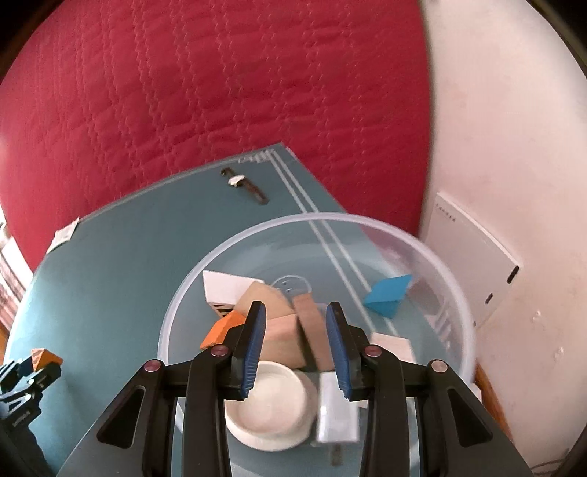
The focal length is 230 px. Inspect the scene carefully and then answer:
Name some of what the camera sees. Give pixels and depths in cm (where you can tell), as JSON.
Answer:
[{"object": "blue block", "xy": [389, 295], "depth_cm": 16.0}, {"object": "white round lid", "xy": [272, 407], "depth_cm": 11.0}, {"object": "orange block", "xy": [220, 328], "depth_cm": 14.7}, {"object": "white box", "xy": [228, 286], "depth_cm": 16.9}, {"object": "clear plastic bowl", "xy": [455, 294]}, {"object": "white panel", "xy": [473, 264], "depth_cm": 56.3}]

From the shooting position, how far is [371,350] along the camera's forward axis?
7.4cm

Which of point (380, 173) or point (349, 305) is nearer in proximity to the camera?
point (349, 305)

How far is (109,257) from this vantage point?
0.937 ft

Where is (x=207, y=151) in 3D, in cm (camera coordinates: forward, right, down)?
(49.4, -21.3, -24.1)

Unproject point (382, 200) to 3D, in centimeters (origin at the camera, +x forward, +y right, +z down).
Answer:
(69.4, 29.1, -16.1)

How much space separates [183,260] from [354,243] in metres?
0.20

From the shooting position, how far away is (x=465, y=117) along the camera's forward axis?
0.43 metres

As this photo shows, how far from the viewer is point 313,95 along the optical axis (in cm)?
46.2

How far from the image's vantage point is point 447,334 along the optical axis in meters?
0.13

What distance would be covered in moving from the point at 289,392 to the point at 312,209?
223mm

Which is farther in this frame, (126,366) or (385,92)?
(385,92)

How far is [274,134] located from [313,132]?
0.326 ft

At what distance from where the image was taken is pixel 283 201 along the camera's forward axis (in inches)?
12.34

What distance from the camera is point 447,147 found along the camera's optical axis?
553mm

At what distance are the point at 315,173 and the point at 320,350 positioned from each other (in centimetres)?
53.5

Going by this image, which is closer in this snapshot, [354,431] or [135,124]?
[354,431]

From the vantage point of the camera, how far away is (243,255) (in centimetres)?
20.7
